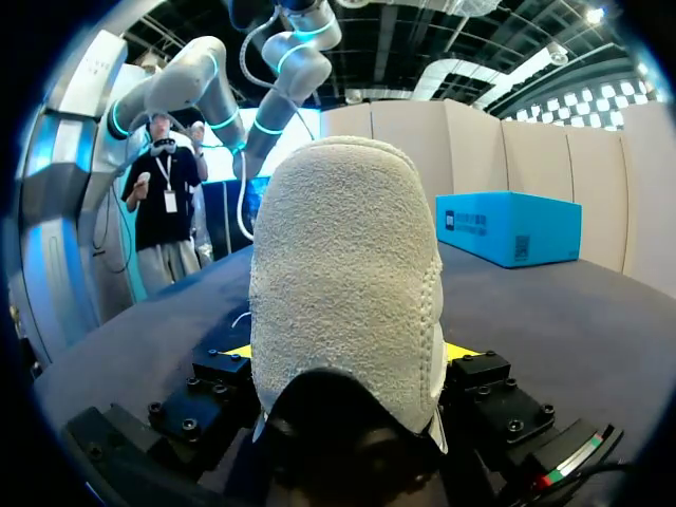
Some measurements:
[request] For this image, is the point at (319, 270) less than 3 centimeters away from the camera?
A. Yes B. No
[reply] B
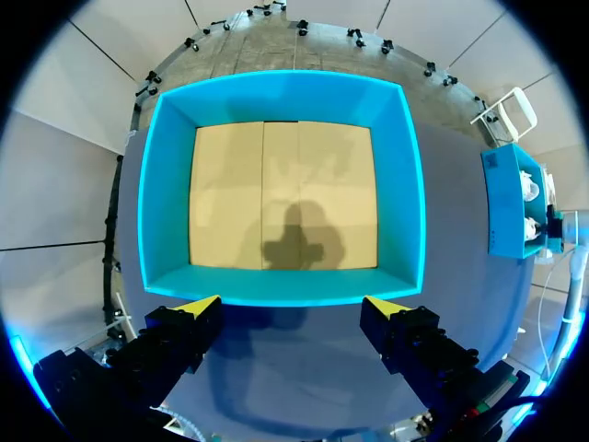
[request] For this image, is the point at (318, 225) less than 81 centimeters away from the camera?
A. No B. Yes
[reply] B
